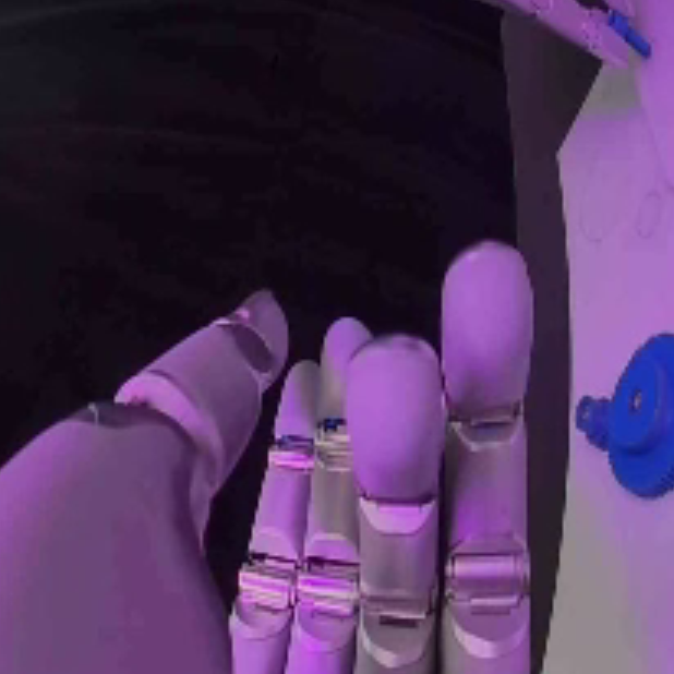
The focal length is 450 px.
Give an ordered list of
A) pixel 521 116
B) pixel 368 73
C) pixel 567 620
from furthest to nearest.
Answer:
1. pixel 368 73
2. pixel 521 116
3. pixel 567 620

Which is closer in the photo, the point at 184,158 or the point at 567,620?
the point at 567,620

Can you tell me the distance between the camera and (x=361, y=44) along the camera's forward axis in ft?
2.731

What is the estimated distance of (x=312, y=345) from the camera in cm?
59.9

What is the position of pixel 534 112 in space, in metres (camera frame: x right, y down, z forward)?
(0.240, -0.216, 0.514)

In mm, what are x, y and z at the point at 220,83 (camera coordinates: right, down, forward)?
(-183, -376, 773)

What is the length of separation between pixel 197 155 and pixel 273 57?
0.765 ft

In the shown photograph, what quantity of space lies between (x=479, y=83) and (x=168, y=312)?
2.160 ft

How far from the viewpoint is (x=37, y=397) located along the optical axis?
0.538m

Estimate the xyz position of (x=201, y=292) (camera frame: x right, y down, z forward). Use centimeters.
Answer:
(-18.5, -5.3, 61.1)

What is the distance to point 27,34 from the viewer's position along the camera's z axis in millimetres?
912

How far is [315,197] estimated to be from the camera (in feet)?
2.240

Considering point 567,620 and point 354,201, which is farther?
point 354,201

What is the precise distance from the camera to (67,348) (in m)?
0.569

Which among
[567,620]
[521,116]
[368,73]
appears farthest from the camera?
[368,73]

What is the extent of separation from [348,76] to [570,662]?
774 millimetres

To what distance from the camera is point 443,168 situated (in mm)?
727

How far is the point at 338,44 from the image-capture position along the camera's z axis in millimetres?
828

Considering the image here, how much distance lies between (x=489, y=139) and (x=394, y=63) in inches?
7.88

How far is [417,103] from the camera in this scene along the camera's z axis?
2.563ft

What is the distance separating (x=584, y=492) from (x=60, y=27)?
1224 mm

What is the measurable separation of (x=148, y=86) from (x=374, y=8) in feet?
1.528

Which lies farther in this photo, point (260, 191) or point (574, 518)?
point (260, 191)
